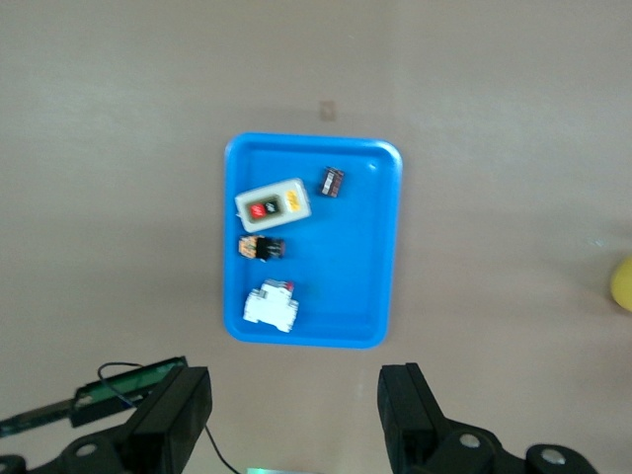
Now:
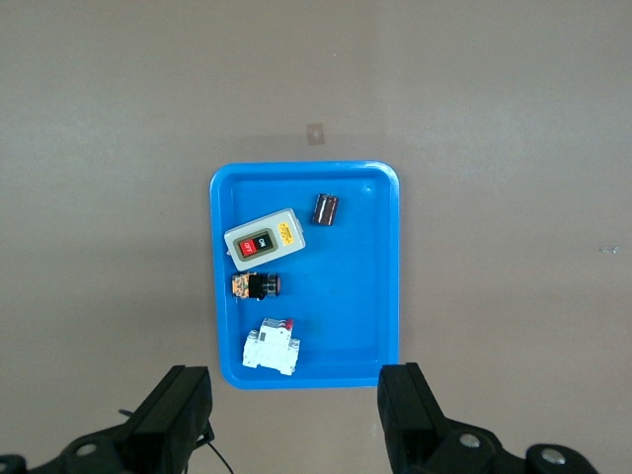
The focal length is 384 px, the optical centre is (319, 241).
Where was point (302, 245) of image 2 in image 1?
[308, 213]
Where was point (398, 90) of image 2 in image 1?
[408, 74]
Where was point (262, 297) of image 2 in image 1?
[266, 259]
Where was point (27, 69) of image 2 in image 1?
[64, 29]
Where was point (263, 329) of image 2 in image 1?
[265, 287]
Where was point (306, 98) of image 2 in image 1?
[321, 76]
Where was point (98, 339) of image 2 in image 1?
[114, 285]
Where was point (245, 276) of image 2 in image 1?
[252, 238]
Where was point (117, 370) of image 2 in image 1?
[129, 315]
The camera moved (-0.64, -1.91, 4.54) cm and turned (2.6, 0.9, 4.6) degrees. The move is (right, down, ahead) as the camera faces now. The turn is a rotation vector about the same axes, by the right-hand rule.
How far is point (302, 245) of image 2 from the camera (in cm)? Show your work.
Match in image 1: (308, 213)
Lens distortion: small
Corrected for the turn = (308, 213) rotated by (-2.6, -0.9, -4.6) degrees = (300, 232)
Disparity in y = 232 − 245 = -13 px
Pixels from centre = 232 − 241 = -9 px
Depth = (focal length × move down − pixels from centre × move ahead) / disparity = (384 × (-1.91) − (-9) × 4.54) / (-13) = (-733.44 − (-40.86)) / (-13) = -692.58 / (-13) = 53.3 cm
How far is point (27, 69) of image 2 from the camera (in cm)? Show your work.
Match in image 1: (64, 29)
Lens distortion: small
Corrected for the turn = (64, 29) rotated by (-2.6, -0.9, -4.6) degrees = (46, 70)
Disparity in x = 46 − 27 = 19 px
Pixels from centre = 46 − 319 = -273 px
Depth = (focal length × move right − pixels from centre × move ahead) / disparity = (384 × (-0.64) − (-273) × 4.54) / 19 = (-245.76 − (-1239.42)) / 19 = 993.66 / 19 = 52.3 cm
